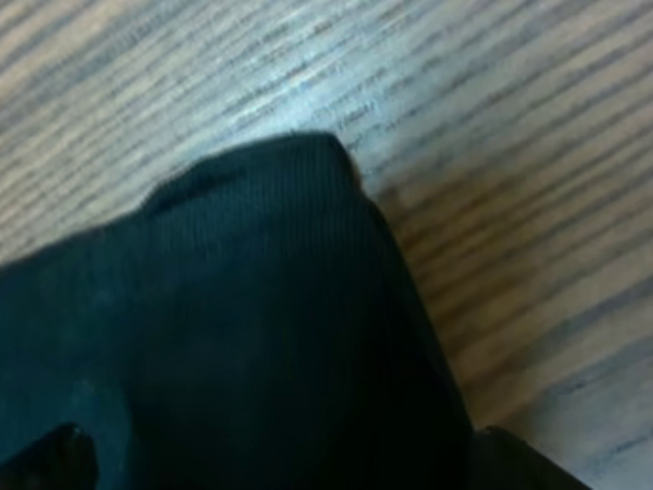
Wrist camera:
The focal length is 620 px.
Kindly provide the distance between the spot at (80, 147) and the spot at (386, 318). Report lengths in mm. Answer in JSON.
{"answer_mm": 65}
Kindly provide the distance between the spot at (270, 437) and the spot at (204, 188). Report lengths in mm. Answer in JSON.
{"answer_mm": 46}
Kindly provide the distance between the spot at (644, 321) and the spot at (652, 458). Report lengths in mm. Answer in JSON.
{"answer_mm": 22}
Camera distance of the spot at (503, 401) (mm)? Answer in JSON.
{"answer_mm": 106}
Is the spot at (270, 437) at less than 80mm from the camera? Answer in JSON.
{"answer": false}
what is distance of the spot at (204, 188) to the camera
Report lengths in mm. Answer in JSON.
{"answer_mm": 110}
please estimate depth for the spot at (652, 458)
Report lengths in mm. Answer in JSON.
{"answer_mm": 104}
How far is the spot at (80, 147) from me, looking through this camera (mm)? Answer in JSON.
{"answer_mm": 113}
